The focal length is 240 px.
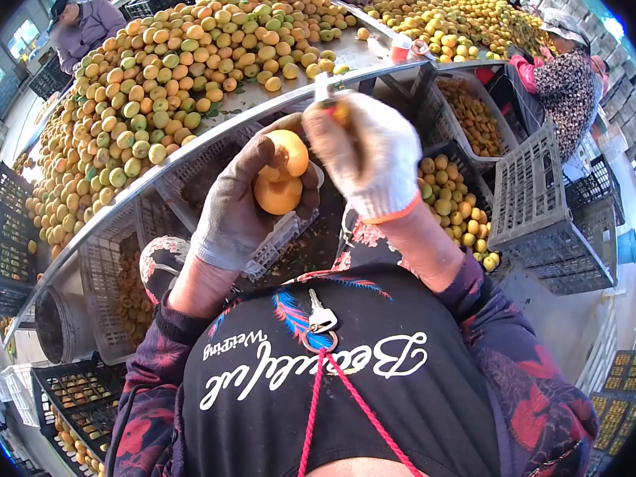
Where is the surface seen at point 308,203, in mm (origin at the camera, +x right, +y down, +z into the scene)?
(-9, -34, 237)

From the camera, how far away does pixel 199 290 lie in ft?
0.724

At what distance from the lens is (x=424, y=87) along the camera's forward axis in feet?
2.578

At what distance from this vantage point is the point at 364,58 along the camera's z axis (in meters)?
0.577

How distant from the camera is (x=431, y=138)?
0.887 meters

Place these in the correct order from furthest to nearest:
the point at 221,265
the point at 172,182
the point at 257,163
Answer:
the point at 172,182
the point at 221,265
the point at 257,163

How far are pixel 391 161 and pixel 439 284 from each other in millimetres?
140

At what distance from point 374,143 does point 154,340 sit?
0.975 ft

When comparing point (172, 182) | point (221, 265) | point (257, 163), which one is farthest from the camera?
point (172, 182)

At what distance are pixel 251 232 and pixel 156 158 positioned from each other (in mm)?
389

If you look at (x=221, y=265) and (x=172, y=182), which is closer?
(x=221, y=265)

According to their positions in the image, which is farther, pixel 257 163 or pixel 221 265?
pixel 221 265

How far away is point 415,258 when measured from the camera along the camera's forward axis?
0.764ft

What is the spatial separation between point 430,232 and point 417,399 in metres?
0.151

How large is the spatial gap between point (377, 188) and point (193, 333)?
226 millimetres

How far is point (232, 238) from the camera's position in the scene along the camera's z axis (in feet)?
0.725

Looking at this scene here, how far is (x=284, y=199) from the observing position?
0.233m

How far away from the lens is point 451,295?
22.6 centimetres

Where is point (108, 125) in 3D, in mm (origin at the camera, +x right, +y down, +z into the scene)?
(-503, -272, 371)

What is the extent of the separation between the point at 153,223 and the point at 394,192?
2.706ft

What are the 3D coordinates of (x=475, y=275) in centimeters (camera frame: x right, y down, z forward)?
(17.3, 4.1, 22.6)

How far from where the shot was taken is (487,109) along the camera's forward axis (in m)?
0.792

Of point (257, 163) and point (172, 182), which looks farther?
point (172, 182)
